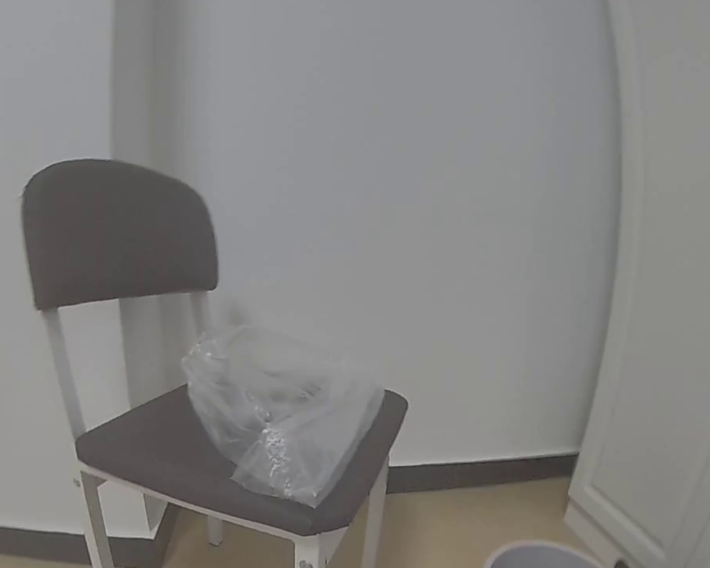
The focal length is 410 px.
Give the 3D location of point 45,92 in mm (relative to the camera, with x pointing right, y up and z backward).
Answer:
(-496, 361, -561)

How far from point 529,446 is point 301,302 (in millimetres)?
821

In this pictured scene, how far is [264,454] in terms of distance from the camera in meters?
0.333

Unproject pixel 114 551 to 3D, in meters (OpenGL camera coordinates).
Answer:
(-0.502, -0.544, -0.624)

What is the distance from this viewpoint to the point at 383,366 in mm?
1020

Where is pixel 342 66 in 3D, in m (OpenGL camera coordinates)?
(-0.016, 0.517, -0.946)

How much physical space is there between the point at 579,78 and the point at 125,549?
1.643 meters

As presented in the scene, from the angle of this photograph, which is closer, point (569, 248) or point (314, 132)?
point (314, 132)

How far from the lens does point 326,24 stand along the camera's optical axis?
3.052 ft

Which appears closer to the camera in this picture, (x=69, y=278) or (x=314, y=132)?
(x=69, y=278)

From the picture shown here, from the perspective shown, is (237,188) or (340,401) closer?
(340,401)

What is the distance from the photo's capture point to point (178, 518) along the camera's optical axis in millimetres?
849

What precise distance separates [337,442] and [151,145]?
780 millimetres

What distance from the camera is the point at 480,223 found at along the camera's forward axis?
1.047 meters

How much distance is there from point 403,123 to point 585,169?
535mm

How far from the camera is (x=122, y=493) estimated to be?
0.631 meters

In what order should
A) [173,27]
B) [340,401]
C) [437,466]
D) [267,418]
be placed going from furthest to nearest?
[437,466] → [173,27] → [340,401] → [267,418]

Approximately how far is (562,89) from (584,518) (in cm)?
112.6

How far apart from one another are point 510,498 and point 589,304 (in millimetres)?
612

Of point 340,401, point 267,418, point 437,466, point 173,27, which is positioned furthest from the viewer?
point 437,466

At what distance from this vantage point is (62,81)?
0.567 m

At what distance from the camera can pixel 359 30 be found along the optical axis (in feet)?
3.107

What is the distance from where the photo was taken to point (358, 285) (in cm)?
99.3
